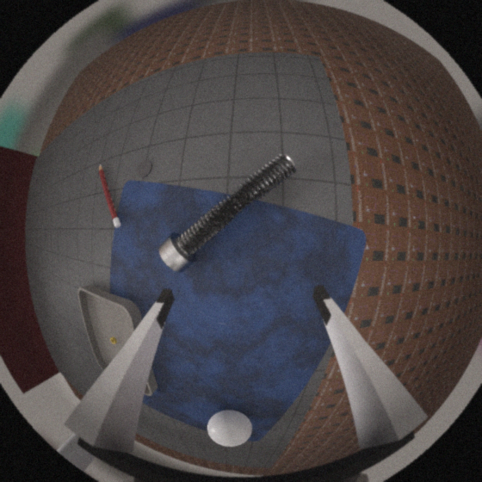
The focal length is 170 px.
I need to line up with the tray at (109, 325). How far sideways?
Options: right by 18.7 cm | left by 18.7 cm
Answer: left by 18.7 cm
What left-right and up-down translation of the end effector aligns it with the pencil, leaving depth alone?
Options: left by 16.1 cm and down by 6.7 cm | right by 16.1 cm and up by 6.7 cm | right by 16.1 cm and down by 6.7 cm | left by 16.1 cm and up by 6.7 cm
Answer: left by 16.1 cm and up by 6.7 cm
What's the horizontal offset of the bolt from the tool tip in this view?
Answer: left by 1.7 cm
